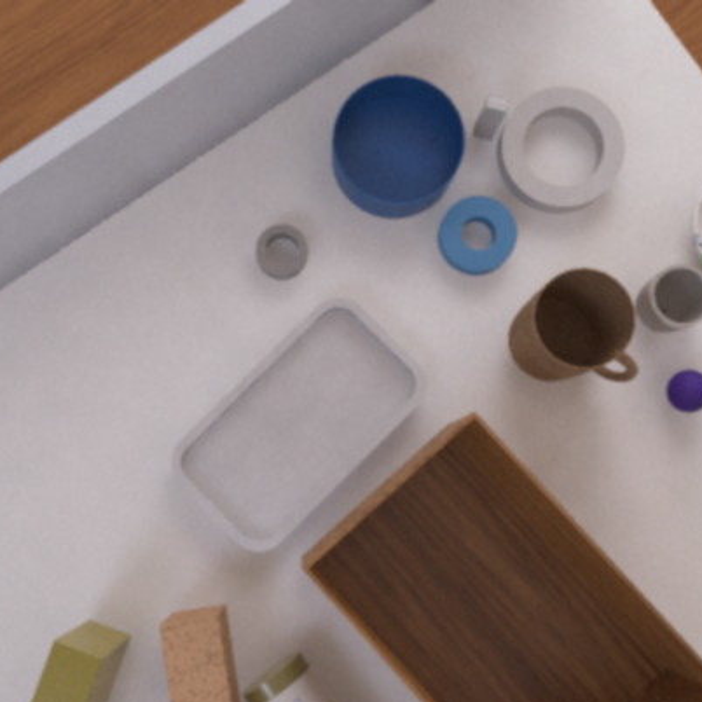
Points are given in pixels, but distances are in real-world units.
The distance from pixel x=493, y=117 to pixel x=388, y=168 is 0.11 meters.
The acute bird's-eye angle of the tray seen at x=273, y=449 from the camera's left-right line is 45°.
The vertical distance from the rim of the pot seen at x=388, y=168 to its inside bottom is 0.04 meters.
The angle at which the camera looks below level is 81°.
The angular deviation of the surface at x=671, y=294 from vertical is 89°.
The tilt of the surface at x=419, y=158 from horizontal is 0°.
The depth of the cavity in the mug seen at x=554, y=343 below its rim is 0.11 meters.
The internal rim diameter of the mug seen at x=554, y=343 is 0.08 meters.
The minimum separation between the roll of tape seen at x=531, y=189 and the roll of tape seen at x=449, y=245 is 0.02 meters.
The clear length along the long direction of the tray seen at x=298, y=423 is 0.21 meters.
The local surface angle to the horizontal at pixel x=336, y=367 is 0°.
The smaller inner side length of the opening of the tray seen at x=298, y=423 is 0.11 meters.
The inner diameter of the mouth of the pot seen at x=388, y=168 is 0.12 meters.
